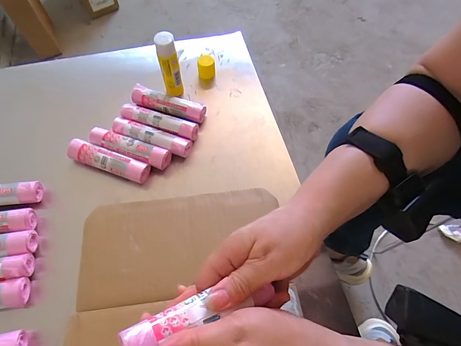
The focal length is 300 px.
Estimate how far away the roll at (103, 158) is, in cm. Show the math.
Endpoints: (68, 146), (148, 176)
Real span ≈ 12.4 cm
Span in pixels = sqrt((148 - 68)^2 + (176 - 146)^2) = 85 px
Distance = focal length * real span / span in pixels = 300 * 12.4 / 85 = 43.8 cm
